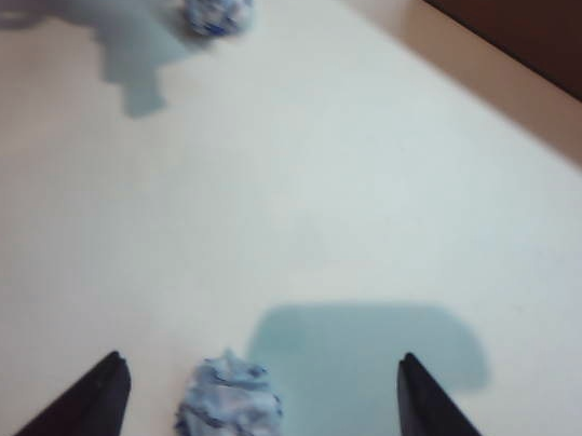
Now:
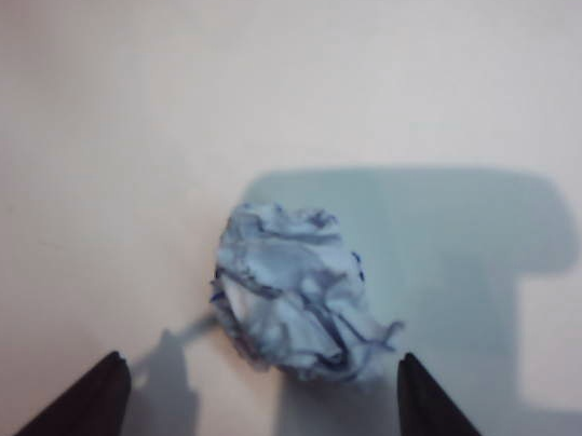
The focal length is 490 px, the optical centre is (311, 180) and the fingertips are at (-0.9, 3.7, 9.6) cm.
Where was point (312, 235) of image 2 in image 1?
[249, 382]
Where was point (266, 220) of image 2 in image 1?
[219, 371]
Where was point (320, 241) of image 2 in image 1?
[254, 387]
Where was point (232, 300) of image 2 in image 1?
[191, 428]
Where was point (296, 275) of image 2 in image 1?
[235, 411]
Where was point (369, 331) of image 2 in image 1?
out of view
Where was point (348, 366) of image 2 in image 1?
out of view
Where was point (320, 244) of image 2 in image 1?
[253, 389]
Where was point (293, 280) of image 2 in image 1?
[232, 414]
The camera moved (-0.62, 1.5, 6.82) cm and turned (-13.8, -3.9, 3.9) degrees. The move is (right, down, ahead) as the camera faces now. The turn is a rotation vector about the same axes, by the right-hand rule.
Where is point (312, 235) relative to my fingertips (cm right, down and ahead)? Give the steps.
Same point in image 1: (249, 382)
Lens distortion: small, but there's too little parallax to triangulate reliably
Depth: about 10.8 cm
Right of the camera = (x - centre x) * depth / focal length = (312 - 311) * 10.8 / 490 = 0.0 cm
Down from the camera = (y - centre y) * depth / focal length = (235 - 180) * 10.8 / 490 = 1.2 cm
From the fingertips = (right, down, depth) - fingertips = (0.0, 1.2, 10.8) - (-0.9, 3.7, 9.6) = (0.9, -2.5, 1.2) cm
Between the fingers? no
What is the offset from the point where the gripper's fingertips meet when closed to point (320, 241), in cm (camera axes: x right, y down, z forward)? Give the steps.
Same point in image 1: (254, 387)
Lens distortion: small
Without the rotation = (254, 387) rotated by (13.8, 3.9, -3.9) degrees = (300, 260)
Shift in x = 300 - 320 = -20 px
Pixels from centre = 300 - 311 = -11 px
Depth = (focal length * move right - pixels from centre * move ahead) / shift = (490 * (-0.62) - (-11) * 6.82) / (-20) = (-303.8 - (-75.02)) / (-20) = -228.78 / (-20) = 11.4 cm
Right of the camera = (x - centre x) * depth / focal length = (320 - 311) * 11.4 / 490 = 0.2 cm
Down from the camera = (y - centre y) * depth / focal length = (241 - 180) * 11.4 / 490 = 1.4 cm
From the fingertips = (right, down, depth) - fingertips = (0.2, 1.4, 11.4) - (-0.9, 3.7, 9.6) = (1.1, -2.3, 1.8) cm
Between the fingers? no
